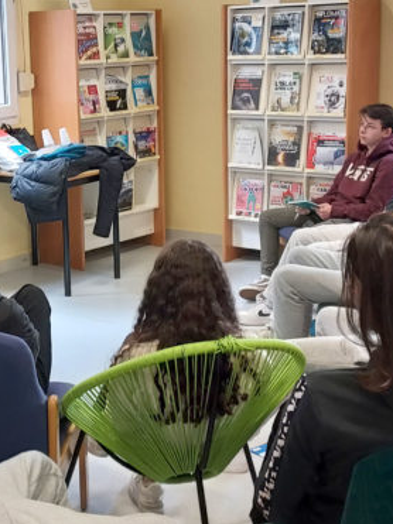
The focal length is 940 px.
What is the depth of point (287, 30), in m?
5.652
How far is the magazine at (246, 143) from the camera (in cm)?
596.9
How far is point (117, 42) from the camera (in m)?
6.197
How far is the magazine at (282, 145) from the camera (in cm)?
583.6
